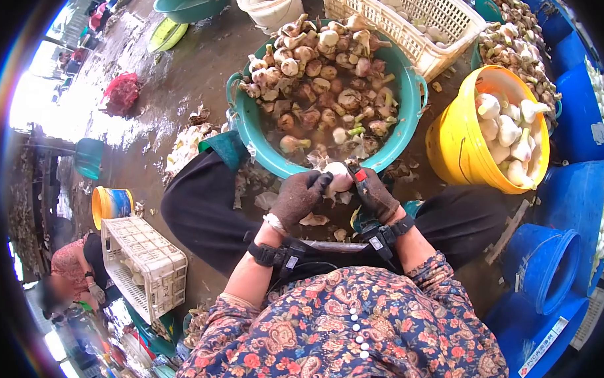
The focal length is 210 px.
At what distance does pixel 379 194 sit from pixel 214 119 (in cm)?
77.8

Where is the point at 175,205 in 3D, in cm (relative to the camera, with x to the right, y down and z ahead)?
(-26.3, 3.4, 36.6)

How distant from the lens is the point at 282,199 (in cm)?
34.5

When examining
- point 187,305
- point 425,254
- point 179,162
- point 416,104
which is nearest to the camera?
point 425,254

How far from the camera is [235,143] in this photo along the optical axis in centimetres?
62.3

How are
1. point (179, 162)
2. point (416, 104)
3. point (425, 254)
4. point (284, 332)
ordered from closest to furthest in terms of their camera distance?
point (284, 332)
point (425, 254)
point (416, 104)
point (179, 162)

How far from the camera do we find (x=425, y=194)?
2.073 feet

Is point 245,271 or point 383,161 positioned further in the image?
point 383,161

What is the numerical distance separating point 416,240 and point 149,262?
3.273 ft

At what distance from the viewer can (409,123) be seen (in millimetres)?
479

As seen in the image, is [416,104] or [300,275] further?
[416,104]

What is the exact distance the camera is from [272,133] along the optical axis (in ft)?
2.09

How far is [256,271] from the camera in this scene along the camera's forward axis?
322 mm

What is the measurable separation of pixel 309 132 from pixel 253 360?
57.5 centimetres

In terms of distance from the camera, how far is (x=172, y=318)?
0.84 m

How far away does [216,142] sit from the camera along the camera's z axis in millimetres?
542

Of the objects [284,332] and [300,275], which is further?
[300,275]

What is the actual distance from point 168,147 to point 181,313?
961 millimetres

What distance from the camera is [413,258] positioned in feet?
1.03

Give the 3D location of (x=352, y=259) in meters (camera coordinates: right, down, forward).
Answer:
(0.103, 0.144, 0.394)

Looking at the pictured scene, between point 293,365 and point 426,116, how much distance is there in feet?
2.59

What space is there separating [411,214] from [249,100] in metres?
0.58

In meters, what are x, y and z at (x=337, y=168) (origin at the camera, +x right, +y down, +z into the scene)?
(0.066, -0.038, 0.374)
